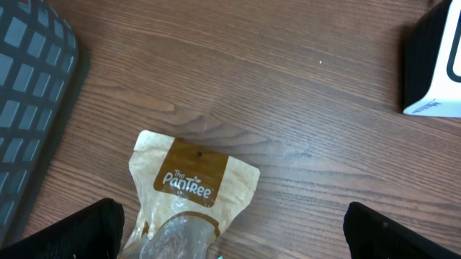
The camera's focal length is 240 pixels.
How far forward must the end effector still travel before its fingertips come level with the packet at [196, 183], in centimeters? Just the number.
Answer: 13.0
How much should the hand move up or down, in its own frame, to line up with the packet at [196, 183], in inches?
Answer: down: 3.6
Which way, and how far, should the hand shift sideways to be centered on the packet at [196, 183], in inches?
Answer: left: 1.5
